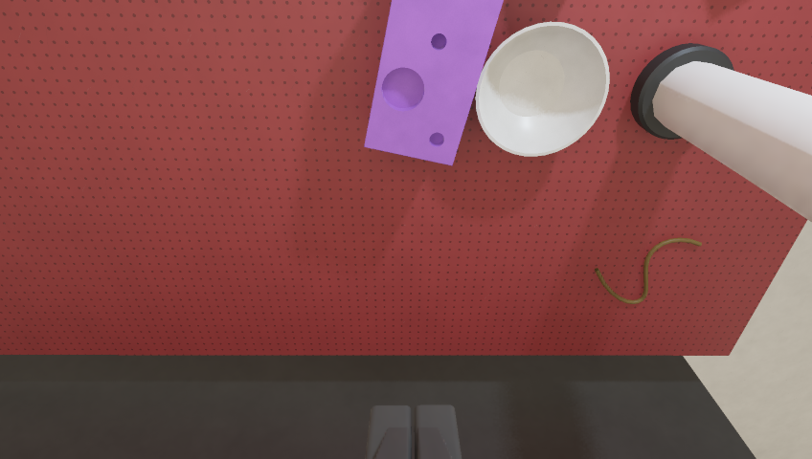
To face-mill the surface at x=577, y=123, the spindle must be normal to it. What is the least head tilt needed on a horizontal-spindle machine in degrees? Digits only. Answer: 24
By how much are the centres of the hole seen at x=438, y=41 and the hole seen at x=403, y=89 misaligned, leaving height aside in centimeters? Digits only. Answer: 5
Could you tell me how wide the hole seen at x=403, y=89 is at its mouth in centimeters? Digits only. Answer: 4
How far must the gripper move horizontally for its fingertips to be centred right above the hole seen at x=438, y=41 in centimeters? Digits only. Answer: 4
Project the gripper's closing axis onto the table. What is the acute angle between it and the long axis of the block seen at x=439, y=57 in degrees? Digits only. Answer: 76
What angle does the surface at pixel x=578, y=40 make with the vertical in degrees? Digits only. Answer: 25
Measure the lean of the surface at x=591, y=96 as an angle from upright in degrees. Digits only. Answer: 27
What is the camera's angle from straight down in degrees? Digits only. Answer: 32
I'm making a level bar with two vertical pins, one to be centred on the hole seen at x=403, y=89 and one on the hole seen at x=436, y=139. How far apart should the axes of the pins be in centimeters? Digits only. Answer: 5
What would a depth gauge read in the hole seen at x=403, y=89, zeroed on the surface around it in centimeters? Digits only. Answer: 1
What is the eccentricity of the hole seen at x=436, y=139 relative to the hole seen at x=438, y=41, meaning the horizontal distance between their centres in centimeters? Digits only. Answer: 8
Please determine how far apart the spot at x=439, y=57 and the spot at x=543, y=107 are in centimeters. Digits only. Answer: 14
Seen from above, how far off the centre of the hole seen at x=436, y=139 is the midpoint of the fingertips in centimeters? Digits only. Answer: 5
